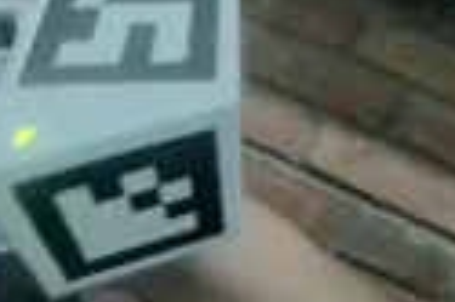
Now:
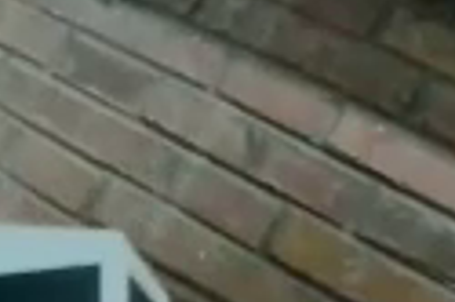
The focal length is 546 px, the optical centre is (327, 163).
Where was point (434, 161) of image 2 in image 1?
[416, 175]
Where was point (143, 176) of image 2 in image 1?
hidden
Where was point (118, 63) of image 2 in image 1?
hidden
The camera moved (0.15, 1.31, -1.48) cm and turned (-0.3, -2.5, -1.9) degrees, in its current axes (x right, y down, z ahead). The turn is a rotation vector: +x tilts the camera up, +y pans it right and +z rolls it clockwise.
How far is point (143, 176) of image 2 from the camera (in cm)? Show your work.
Same point in image 1: hidden, so can't triangulate
Depth ≈ 52.7 cm
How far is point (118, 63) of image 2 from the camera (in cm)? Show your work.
Same point in image 1: hidden, so can't triangulate
Depth ≈ 54.9 cm
